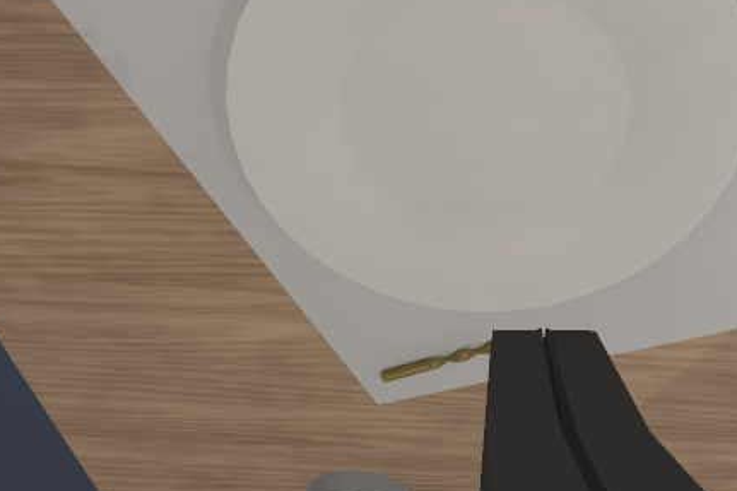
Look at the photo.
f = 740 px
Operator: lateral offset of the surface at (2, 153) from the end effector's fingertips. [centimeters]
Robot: Left: 23.4 centimeters.
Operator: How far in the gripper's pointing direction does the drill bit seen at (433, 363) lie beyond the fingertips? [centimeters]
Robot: 22.5 centimeters.
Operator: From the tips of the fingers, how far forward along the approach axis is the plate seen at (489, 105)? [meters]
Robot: 0.219 meters.
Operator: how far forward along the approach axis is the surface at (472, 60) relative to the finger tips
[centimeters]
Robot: 21.9 centimeters.
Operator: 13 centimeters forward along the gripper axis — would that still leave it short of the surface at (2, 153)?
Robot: Yes.
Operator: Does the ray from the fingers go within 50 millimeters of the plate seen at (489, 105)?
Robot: No.
